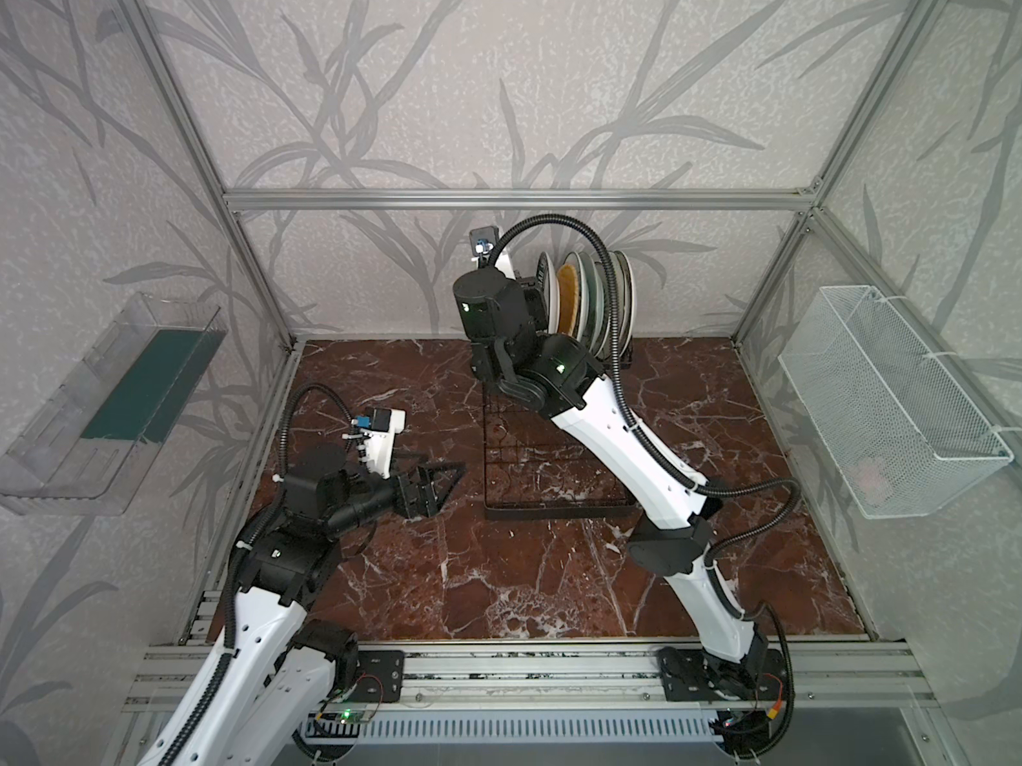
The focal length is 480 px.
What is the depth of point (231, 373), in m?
1.04
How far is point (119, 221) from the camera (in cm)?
73.7
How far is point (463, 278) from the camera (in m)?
0.51
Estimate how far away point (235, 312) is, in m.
1.05
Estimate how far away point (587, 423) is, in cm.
48.8
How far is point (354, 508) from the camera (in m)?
0.59
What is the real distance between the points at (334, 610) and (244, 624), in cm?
39.1
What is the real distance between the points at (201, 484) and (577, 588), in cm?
75.4
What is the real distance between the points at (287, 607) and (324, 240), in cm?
81.1
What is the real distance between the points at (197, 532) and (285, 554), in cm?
54.4
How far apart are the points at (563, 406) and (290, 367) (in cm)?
94.2
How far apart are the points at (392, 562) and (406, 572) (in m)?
0.03
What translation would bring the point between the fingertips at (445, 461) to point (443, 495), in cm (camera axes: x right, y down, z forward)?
0.6, 3.4, -7.4
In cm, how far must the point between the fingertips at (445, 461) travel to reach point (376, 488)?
12.2
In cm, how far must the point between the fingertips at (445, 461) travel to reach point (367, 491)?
13.4
